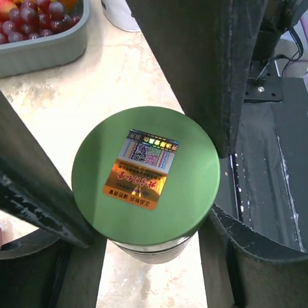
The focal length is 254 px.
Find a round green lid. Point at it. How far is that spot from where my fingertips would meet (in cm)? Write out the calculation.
Where the fingertips would meet: at (153, 199), depth ≈ 14.8 cm
Round green lid: at (145, 174), depth ≈ 8.5 cm
Forward = object depth - fingertip depth = 8.5 - 14.8 = -6.3 cm
Right of the fingertips ≈ 0.1 cm
Down from the fingertips ≈ -1.9 cm
Distance = √(forward² + right² + down²) = √((-6.3)² + 0.1² + (-1.9)²) = 6.6 cm
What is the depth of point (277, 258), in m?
0.061
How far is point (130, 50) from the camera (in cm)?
41.4
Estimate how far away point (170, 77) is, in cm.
8.7
